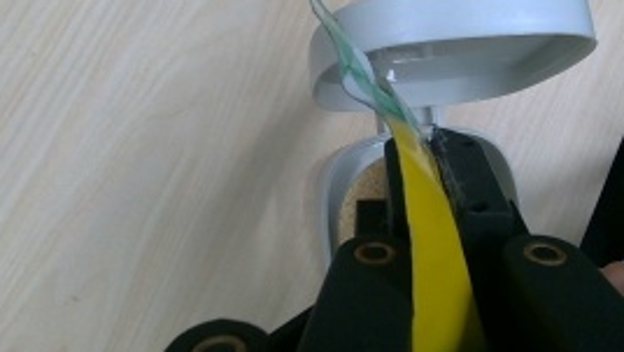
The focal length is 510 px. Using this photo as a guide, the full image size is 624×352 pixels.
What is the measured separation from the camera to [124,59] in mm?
278

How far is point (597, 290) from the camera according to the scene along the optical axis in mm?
61

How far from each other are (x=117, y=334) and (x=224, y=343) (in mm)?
238

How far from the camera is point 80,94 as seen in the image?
277 millimetres

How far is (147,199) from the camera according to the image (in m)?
0.279

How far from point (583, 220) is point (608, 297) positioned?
0.260m

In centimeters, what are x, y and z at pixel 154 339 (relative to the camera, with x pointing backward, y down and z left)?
(-27.9, 8.3, 7.9)

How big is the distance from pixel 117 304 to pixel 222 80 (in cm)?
12.7

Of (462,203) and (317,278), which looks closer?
(462,203)

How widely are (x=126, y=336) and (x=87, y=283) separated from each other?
0.034 m

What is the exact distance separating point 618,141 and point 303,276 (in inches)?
8.12

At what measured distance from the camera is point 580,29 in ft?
0.349

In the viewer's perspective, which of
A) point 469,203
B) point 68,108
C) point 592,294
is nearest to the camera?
point 592,294

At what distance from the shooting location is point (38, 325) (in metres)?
0.277

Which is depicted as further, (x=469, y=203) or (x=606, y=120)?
(x=606, y=120)

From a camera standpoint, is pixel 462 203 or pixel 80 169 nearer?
pixel 462 203

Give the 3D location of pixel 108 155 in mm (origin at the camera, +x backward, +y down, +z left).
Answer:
(-278, -12, 104)

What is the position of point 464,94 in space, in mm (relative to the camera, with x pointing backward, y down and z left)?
(-173, -29, -54)

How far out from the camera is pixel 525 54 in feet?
0.480

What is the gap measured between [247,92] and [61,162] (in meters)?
0.100

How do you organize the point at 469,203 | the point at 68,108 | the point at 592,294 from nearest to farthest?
the point at 592,294
the point at 469,203
the point at 68,108

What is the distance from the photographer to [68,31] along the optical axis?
277 mm

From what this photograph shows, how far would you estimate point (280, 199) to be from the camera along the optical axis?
28.1cm
